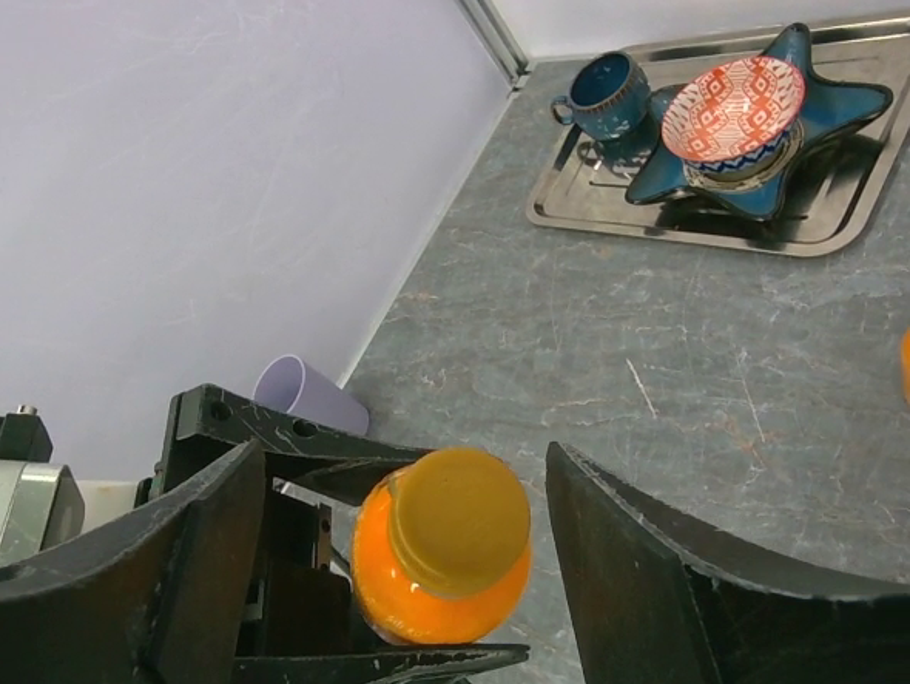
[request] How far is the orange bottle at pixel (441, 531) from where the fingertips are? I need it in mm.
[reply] 34mm.
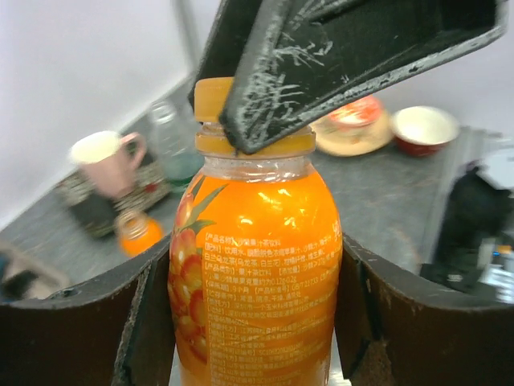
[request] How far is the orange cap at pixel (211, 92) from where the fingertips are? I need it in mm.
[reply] 75mm.
